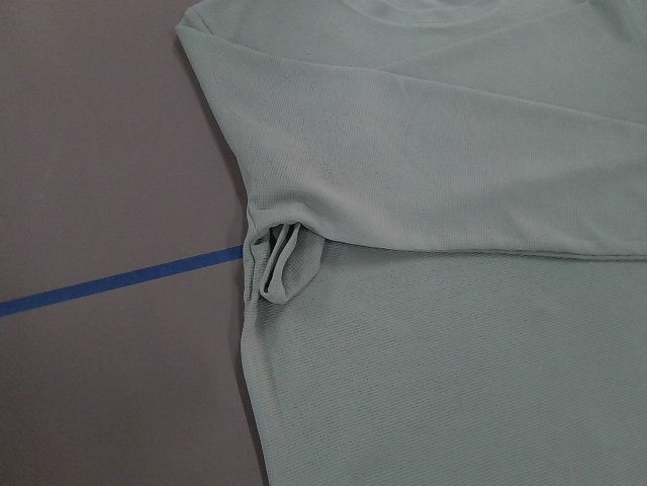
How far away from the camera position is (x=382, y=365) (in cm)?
33.0

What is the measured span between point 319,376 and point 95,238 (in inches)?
7.53

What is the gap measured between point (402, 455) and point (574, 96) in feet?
1.149

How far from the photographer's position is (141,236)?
0.349 meters

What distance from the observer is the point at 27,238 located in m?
0.340

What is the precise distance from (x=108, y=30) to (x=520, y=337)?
0.427m

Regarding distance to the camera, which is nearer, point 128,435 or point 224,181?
point 128,435

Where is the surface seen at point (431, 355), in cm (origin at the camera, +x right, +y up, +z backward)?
(7.7, -7.9, -33.6)

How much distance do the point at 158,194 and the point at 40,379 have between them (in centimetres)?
15.0

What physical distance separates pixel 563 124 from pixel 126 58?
15.25 inches

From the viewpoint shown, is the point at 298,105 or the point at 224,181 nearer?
the point at 224,181

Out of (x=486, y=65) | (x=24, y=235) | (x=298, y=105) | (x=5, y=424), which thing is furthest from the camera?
(x=486, y=65)

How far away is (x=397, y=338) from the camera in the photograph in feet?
1.108

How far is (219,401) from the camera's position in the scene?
1.026 ft

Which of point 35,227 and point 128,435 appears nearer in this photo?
point 128,435

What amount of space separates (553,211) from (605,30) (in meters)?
0.226

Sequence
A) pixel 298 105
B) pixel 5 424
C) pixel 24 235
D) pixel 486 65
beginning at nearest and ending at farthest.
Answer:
pixel 5 424 → pixel 24 235 → pixel 298 105 → pixel 486 65

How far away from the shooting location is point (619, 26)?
18.62 inches

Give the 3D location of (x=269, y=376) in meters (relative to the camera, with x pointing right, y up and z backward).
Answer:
(-0.037, -0.088, -0.319)

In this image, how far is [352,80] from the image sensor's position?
1.356 feet

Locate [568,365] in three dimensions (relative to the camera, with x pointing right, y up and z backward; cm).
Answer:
(17.9, -8.7, -34.3)

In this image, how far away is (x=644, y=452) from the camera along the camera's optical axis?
0.324 meters

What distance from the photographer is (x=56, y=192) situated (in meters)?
0.355
